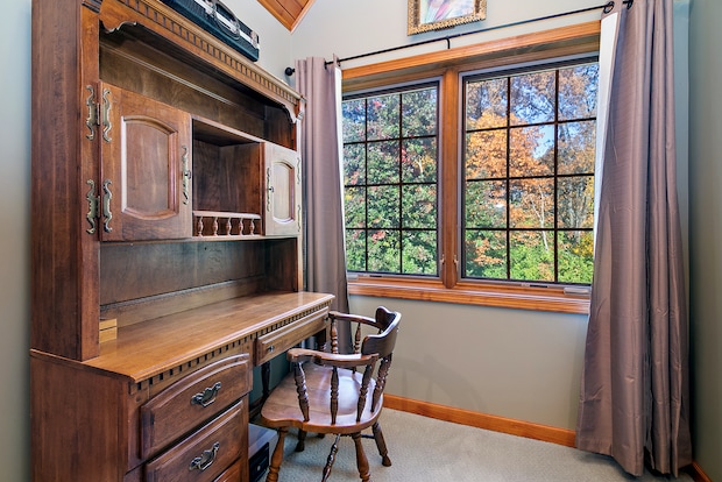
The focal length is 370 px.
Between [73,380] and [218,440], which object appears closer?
[73,380]

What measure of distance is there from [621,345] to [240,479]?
70.0 inches

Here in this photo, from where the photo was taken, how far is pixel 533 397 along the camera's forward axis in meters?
2.10

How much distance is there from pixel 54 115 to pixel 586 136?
7.81 feet

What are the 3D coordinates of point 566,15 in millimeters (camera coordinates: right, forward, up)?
(1072, 1926, 1177)

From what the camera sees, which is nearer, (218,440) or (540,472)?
(218,440)

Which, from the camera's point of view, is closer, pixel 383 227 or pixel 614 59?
pixel 614 59

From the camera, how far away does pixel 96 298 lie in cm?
109

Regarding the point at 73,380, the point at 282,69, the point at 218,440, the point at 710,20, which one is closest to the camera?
the point at 73,380

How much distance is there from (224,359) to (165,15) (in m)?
1.22

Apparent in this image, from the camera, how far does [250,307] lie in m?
1.78

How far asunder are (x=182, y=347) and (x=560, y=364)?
6.25 ft

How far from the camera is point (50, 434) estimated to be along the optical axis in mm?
1126

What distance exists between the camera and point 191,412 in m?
1.17

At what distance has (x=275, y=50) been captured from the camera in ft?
7.94

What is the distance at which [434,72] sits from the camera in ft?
7.60

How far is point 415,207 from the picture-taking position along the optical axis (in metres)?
2.44

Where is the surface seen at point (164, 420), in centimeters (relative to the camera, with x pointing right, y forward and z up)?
(-57, 108, -52)

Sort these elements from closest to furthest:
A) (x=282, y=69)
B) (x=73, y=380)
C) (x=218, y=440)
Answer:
(x=73, y=380), (x=218, y=440), (x=282, y=69)

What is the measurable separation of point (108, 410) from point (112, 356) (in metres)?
0.16

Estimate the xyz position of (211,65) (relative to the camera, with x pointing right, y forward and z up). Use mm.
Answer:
(-620, 1520, 726)

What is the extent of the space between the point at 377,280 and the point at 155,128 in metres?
1.64

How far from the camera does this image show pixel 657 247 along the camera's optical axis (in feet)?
5.57
